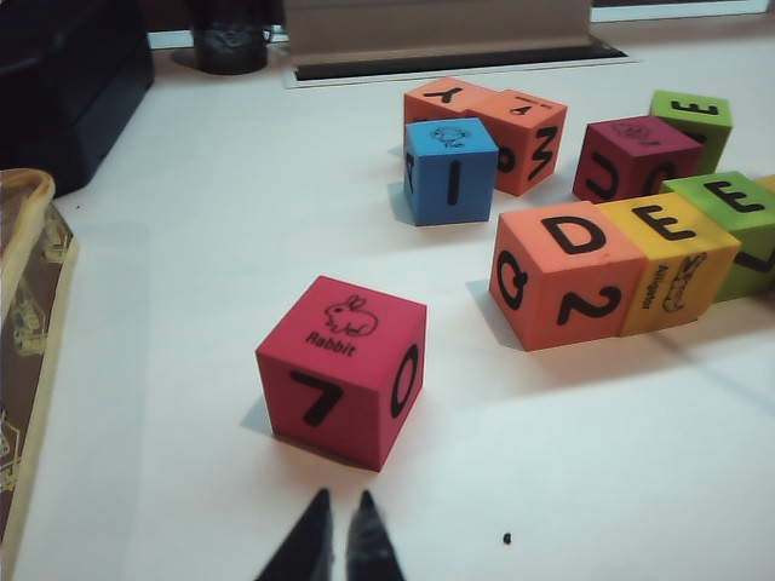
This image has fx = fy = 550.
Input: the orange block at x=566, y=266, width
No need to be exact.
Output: Looks like 80 mm.
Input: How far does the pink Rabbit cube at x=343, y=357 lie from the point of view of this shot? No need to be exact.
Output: The camera is 203 mm from the pink Rabbit cube at x=343, y=357.
